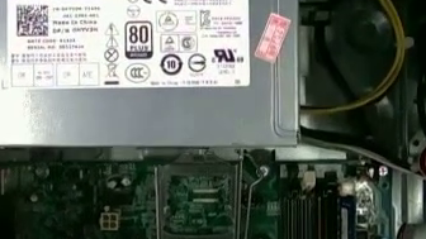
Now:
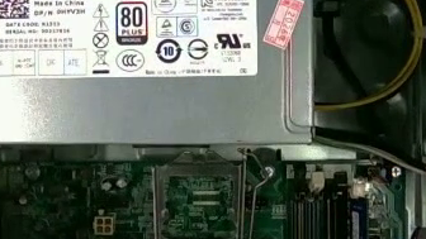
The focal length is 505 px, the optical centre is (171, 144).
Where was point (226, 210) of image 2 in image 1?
[224, 207]
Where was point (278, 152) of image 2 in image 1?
[273, 152]
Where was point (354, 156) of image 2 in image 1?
[344, 156]
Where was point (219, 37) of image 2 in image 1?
[216, 52]
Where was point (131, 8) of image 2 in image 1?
[138, 26]
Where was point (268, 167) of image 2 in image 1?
[263, 167]
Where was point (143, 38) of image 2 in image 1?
[149, 53]
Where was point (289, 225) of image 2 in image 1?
[283, 221]
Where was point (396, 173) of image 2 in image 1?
[383, 173]
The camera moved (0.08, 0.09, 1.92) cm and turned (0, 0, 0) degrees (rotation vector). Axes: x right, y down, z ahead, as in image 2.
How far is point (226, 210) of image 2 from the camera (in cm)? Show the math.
Same point in image 1: (224, 207)
Lens distortion: small
With the camera's turn undone = (224, 207) rotated by (0, 0, 0) degrees = (224, 207)
Disparity in y = 207 - 210 = -3 px, too small to triangulate
Depth ~ 28.3 cm
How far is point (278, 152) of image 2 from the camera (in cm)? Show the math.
Same point in image 1: (273, 152)
Lens distortion: small
With the camera's turn undone = (273, 152) rotated by (0, 0, 0) degrees = (273, 152)
Disparity in x = 273 - 278 = -5 px, too small to triangulate
Depth ~ 29.1 cm
